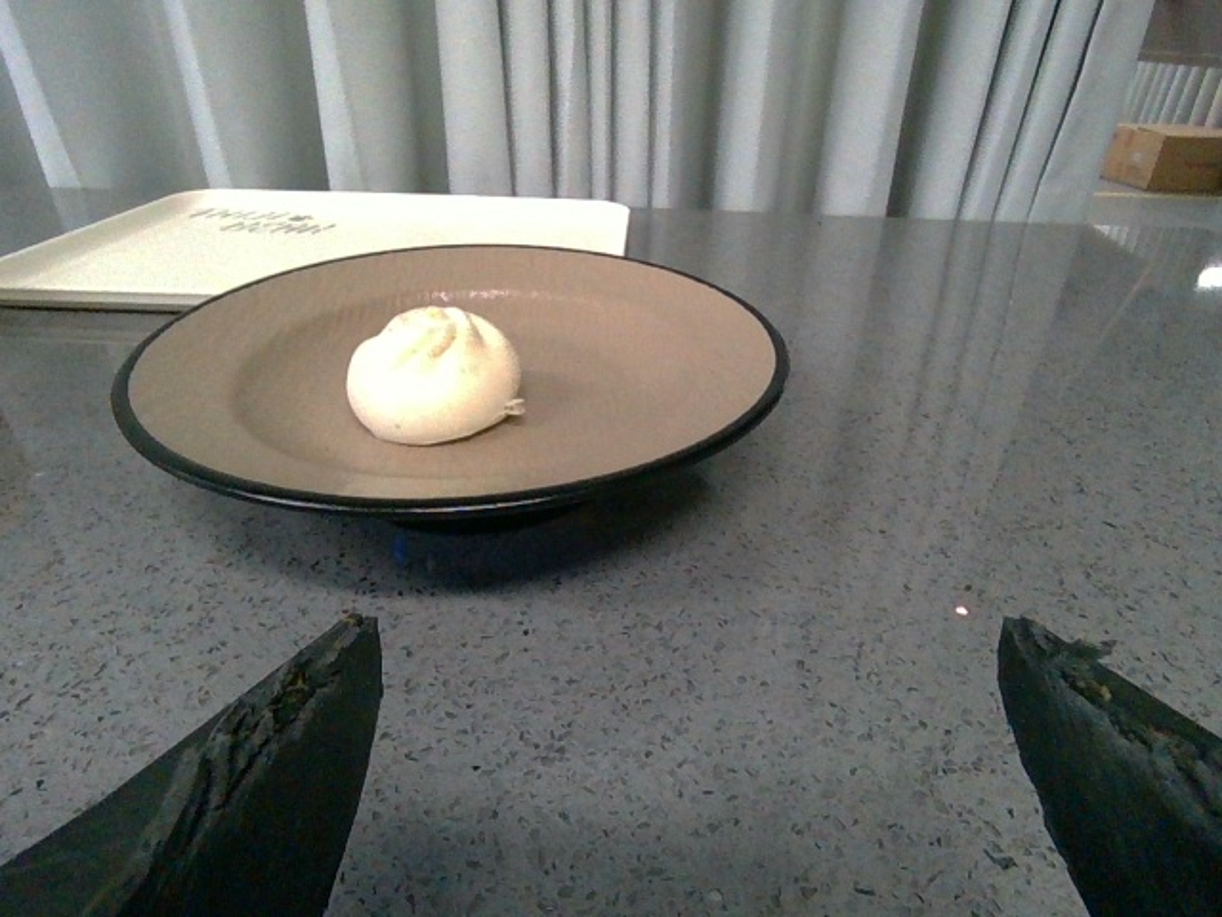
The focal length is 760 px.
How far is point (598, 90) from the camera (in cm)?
63.8
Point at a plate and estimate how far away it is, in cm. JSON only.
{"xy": [652, 367], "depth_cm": 29.6}
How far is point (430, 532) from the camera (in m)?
0.247
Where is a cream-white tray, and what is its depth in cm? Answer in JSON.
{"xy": [188, 247], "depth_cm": 54.4}
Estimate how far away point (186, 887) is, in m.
0.062
